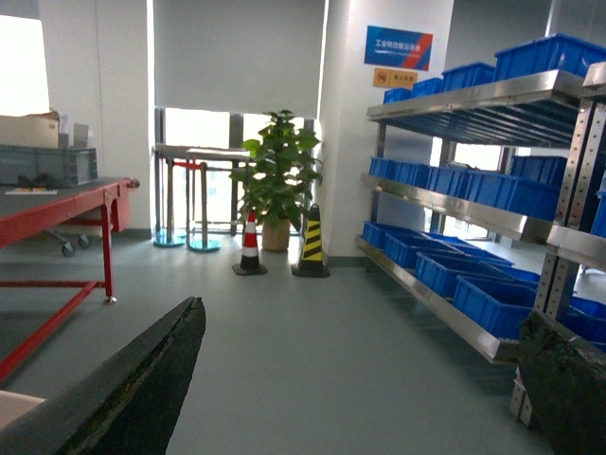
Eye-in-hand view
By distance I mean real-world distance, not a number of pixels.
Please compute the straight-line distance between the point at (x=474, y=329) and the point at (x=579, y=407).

around 1.94 m

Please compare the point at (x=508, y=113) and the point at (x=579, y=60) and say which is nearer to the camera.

the point at (x=579, y=60)

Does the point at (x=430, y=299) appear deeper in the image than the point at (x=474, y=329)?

yes

